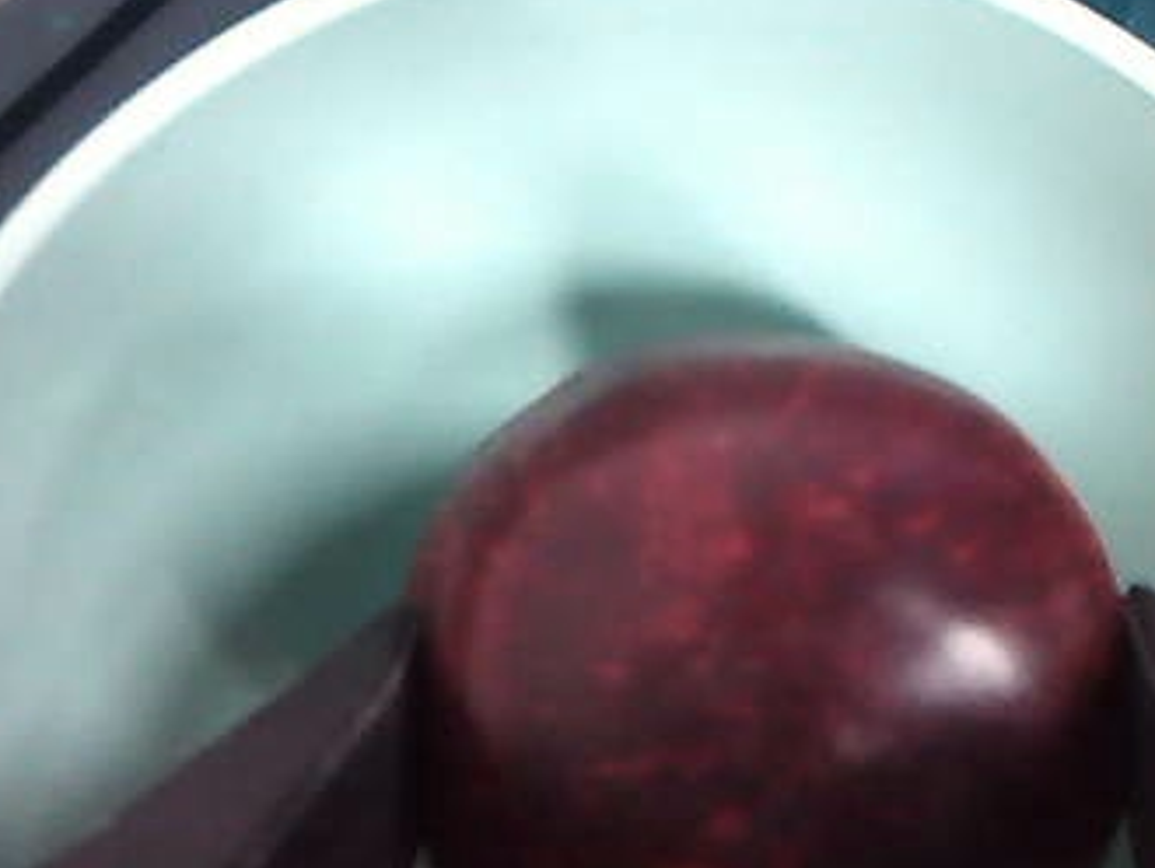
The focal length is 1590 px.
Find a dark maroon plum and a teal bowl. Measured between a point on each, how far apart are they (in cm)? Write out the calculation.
Dark maroon plum: at (771, 757), depth: about 9.8 cm
Teal bowl: at (523, 152), depth: about 14.8 cm
Gap in the image plane: about 4.7 cm
Depth gap = 14.8 - 9.8 = 5.0 cm
Total distance = sqrt(gap in the image plane^2 + depth gap^2) = sqrt(4.7^2 + 5.0^2) = 6.9 cm
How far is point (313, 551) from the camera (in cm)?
15.7
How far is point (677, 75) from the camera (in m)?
0.145
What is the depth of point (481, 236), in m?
0.153
